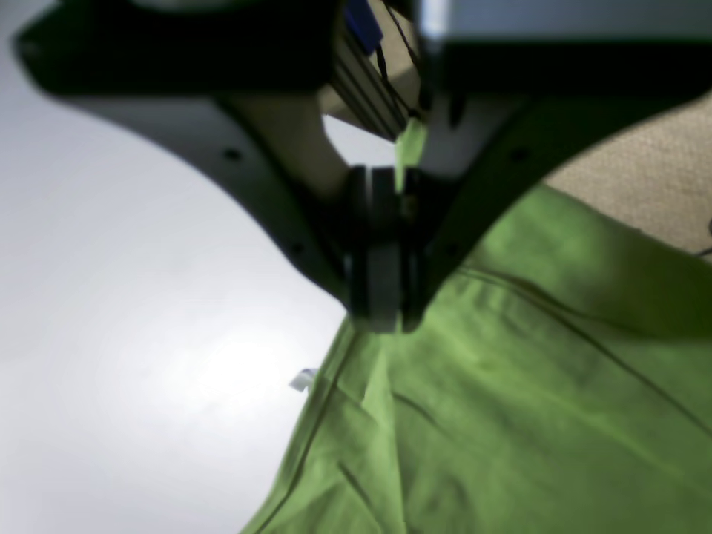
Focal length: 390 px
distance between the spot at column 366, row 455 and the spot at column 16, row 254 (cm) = 34.3
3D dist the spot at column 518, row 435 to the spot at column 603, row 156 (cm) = 88.3
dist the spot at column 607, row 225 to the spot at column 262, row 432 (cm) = 18.3
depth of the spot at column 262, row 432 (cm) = 20.2
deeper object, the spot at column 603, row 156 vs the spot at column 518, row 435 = spot at column 603, row 156
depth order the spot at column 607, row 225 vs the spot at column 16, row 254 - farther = spot at column 16, row 254
